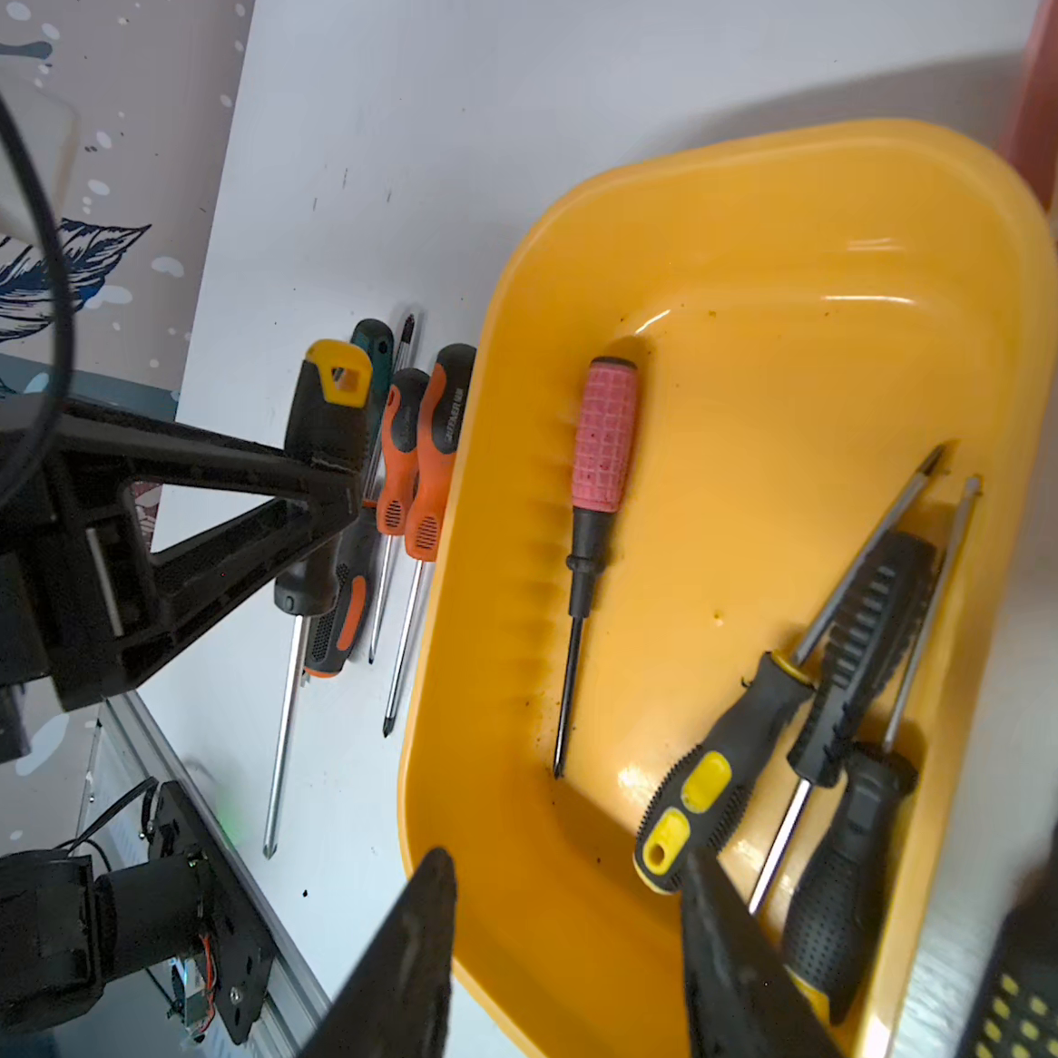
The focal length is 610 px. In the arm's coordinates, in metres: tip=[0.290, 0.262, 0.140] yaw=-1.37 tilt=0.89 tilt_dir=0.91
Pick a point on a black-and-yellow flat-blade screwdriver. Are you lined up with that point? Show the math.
Black-and-yellow flat-blade screwdriver: pixel (698, 804)
Going straight down, the gripper lands at: (798, 765)
Error right in the picture ≈ -0.028 m
Error up in the picture ≈ -0.013 m
Picture right, in the arm's axes = (cos(yaw), sin(yaw)) = (cos(-1.37), sin(-1.37)) = (0.199, -0.980)
Picture up, in the arm's axes = (-sin(yaw), cos(yaw)) = (0.980, 0.199)
Move = error right * picture right + error up * picture up = -0.028 * (0.199, -0.980) + (-0.013) * (0.980, 0.199) = (-0.018, 0.025) m
Goal = tip + move = (0.290, 0.262) + (-0.018, 0.025) = (0.272, 0.287) m
Distance to move = sqrt((-0.018)^2 + 0.025^2) = 0.031 m
Lined up (within 0.02 m)? 0.031 >= 0.02, so no
